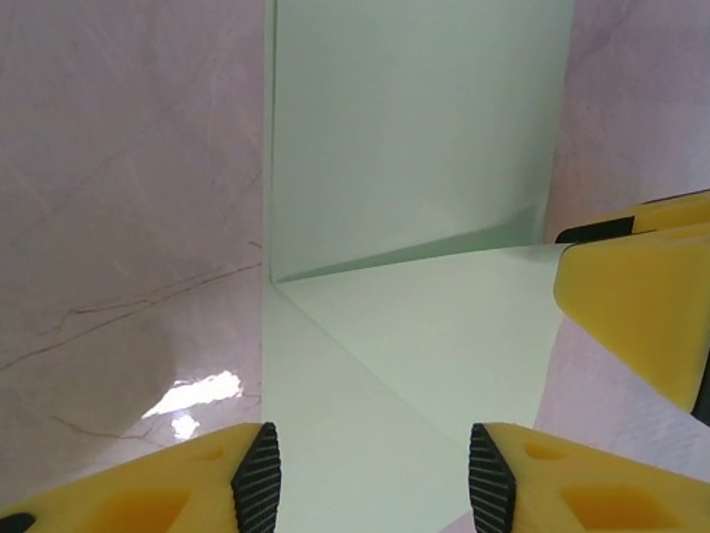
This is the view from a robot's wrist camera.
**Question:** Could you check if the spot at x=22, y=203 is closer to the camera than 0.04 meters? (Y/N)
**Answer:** N

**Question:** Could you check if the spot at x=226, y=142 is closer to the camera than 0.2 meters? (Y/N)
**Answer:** Y

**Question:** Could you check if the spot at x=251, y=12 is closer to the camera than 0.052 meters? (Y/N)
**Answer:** N

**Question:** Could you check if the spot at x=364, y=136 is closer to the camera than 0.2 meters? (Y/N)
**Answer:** Y

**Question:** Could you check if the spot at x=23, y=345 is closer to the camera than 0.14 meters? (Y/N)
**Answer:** Y

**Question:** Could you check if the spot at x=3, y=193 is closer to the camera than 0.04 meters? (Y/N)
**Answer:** N

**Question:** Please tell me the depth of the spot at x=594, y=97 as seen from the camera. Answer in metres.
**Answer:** about 0.173 meters

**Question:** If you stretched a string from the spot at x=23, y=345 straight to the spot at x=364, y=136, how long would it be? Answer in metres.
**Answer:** about 0.071 meters

